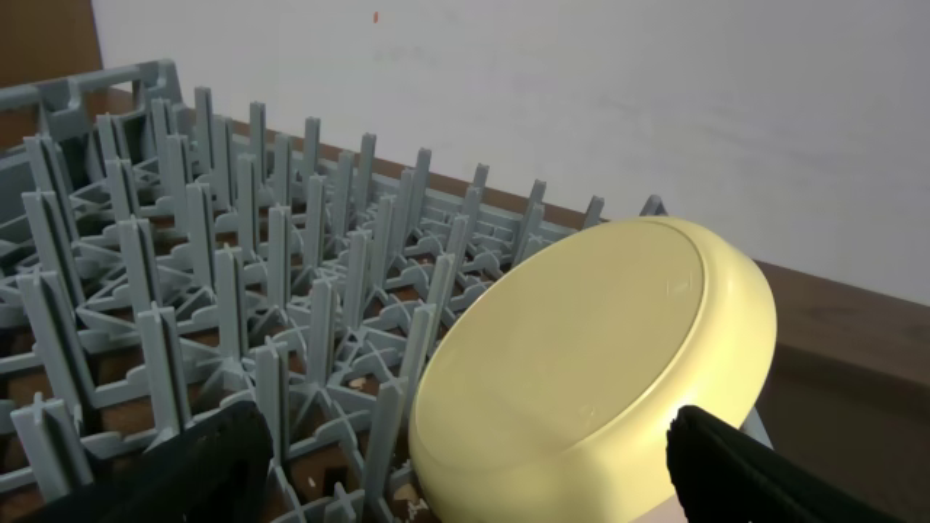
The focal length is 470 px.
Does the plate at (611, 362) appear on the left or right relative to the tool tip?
Right.
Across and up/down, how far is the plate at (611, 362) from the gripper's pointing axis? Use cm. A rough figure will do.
Right by 5 cm, down by 4 cm.
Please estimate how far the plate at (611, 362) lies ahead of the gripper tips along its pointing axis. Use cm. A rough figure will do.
Approx. 7 cm.
